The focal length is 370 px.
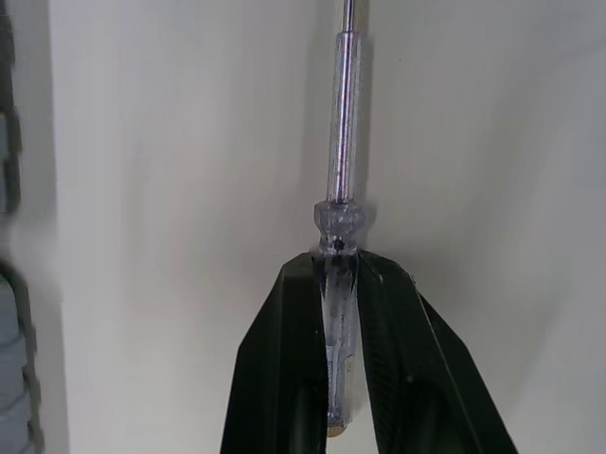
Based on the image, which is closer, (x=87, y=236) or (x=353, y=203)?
(x=353, y=203)

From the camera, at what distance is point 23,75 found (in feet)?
0.330

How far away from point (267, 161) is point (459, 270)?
5.8 cm

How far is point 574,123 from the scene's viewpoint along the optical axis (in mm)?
84

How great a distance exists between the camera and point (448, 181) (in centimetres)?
9.2

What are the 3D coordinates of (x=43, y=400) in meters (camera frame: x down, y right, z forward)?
(0.068, -0.103, 0.144)

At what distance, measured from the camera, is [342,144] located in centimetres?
8.8

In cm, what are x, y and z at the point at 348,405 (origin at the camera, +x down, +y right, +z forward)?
(5.2, 1.2, 10.8)

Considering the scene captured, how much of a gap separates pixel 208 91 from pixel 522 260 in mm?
91

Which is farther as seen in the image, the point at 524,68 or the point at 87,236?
the point at 87,236

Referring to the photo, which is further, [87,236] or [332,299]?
[87,236]

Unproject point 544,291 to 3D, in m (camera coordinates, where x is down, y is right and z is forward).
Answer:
(0.016, 0.062, 0.095)

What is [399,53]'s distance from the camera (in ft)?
0.279

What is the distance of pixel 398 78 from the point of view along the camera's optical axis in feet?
0.285

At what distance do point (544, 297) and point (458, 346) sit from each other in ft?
0.149

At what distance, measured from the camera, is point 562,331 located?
0.320ft

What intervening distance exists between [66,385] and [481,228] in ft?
0.511

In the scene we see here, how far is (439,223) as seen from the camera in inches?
3.75

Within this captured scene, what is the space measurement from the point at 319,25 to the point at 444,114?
0.118ft

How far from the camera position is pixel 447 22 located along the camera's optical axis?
82mm

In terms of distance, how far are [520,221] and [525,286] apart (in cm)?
1.7
